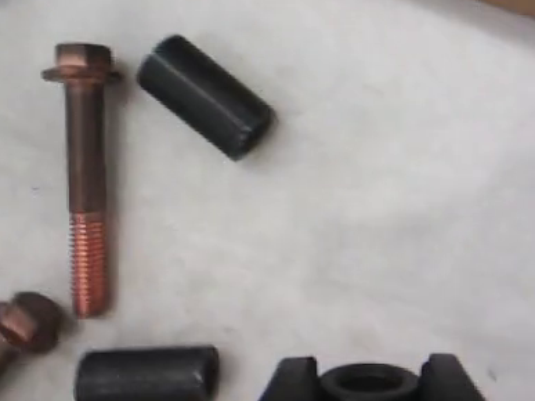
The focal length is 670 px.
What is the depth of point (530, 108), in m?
0.183
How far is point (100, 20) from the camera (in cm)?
17.9
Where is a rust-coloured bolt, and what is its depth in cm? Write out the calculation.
Pixel: (83, 65)
Edge pixels: (77, 45), (109, 286)
Apparent span = sqrt((109 - 77)^2 + (286 - 45)^2) = 243 px
Real span ≈ 6.4 cm
Distance from the camera = focal length * real span / apparent span = 670 * 6.4 / 243 = 17.6 cm
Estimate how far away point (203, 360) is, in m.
0.178
